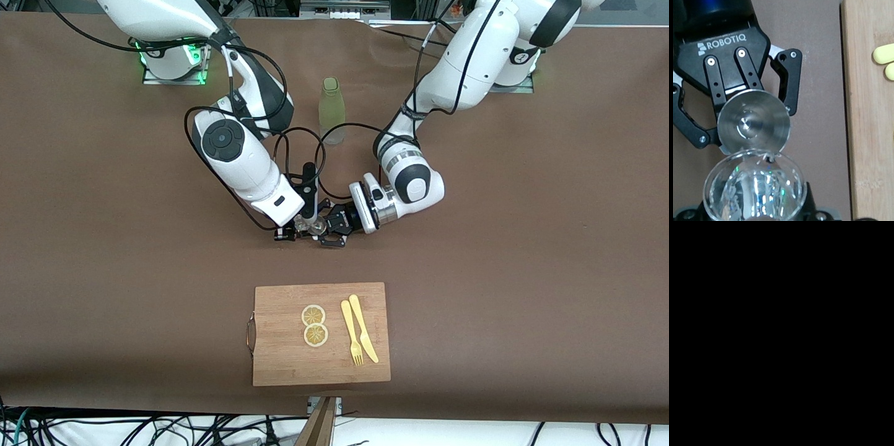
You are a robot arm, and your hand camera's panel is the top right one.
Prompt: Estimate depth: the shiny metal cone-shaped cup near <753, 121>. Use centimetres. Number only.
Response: 16.2

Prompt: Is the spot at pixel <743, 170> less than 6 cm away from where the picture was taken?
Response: Nope.

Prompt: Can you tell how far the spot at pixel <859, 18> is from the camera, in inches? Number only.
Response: 12.3

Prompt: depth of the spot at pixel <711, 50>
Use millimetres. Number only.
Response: 171

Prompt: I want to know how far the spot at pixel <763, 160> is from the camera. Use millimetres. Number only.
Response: 145

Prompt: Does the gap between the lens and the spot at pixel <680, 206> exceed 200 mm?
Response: Yep.

